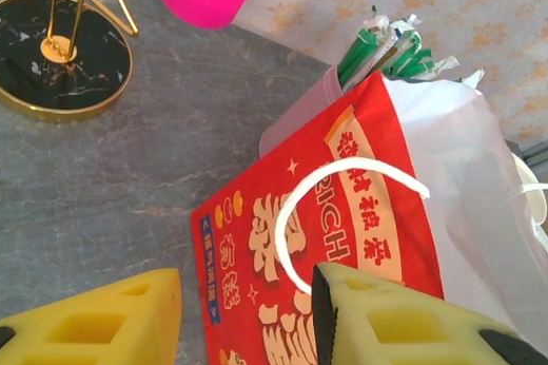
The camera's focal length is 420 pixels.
Which side should I shove the rack seen at [51, 53] from, right or left, so it slides out of the frame across the more distant side edge?
Answer:
left
For a grab at the centre of this view, which way would the grab be too far relative to the rack seen at [51, 53], right or left?
Answer:
right
